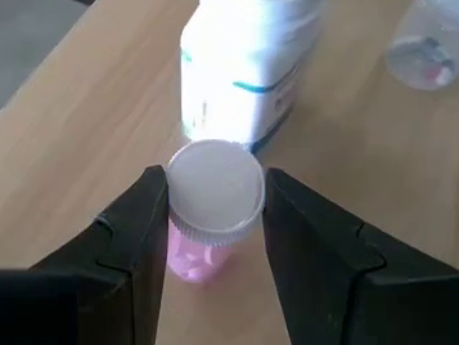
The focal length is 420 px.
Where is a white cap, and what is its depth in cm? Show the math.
Location: (214, 170)
Opposite edges: (216, 140), (216, 245)
Size in the image = 245 - 140 = 105 px
True size ~ 2.6 cm
Depth = focal length * true size / size in the image = 420 * 2.6 / 105 = 10.4 cm
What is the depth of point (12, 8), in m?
1.632
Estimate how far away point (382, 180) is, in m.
0.167
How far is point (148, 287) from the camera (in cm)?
7.0
